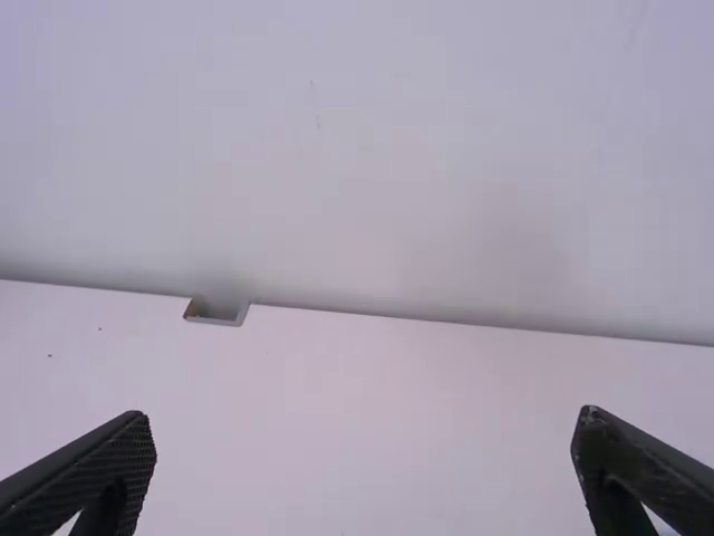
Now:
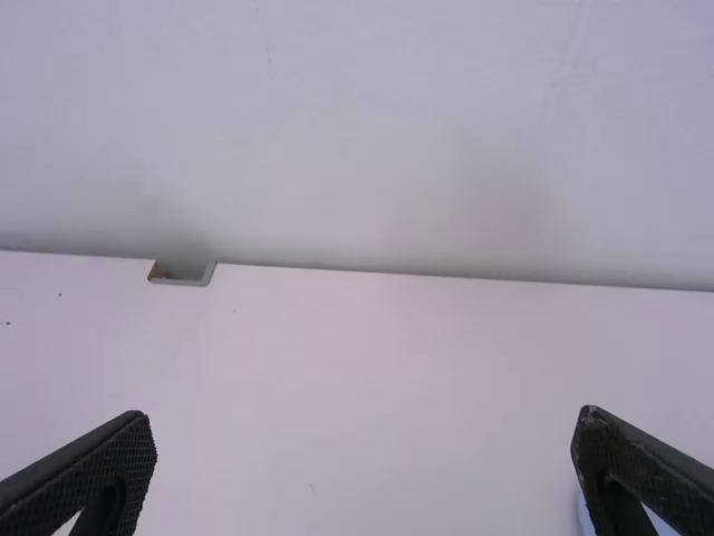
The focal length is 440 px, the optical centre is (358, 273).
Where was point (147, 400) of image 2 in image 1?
[180, 439]
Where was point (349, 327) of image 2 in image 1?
[380, 375]
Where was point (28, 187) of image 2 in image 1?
[80, 225]
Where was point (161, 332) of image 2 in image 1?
[195, 370]
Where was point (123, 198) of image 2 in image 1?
[167, 239]
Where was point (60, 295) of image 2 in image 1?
[101, 329]
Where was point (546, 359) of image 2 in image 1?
[577, 416]
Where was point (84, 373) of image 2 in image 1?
[120, 408]
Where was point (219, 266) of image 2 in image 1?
[252, 307]
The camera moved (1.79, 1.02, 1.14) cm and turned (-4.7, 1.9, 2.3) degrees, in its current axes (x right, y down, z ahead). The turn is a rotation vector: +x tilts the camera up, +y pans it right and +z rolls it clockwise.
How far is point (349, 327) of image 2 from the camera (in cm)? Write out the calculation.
Match in image 1: (380, 375)
Lens distortion: small
Corrected for the turn = (380, 375) rotated by (4.7, -1.9, -2.3) degrees = (368, 337)
Parallax in x = 368 - 349 = 19 px
Pixels from centre = 368 - 358 = 10 px
Depth = (focal length * move right - pixels from centre * move ahead) / parallax = (440 * 1.79 - 10 * 1.14) / 19 = (787.6 - 11.4) / 19 = 776.2 / 19 = 40.9 cm
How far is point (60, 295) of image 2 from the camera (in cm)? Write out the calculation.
Match in image 1: (101, 329)
Lens distortion: small
Corrected for the turn = (101, 329) rotated by (4.7, -1.9, -2.3) degrees = (85, 304)
Parallax in x = 85 - 60 = 25 px
Pixels from centre = 85 - 358 = -273 px
Depth = (focal length * move right - pixels from centre * move ahead) / parallax = (440 * 1.79 - (-273) * 1.14) / 25 = (787.6 - (-311.22)) / 25 = 1098.82 / 25 = 44.0 cm
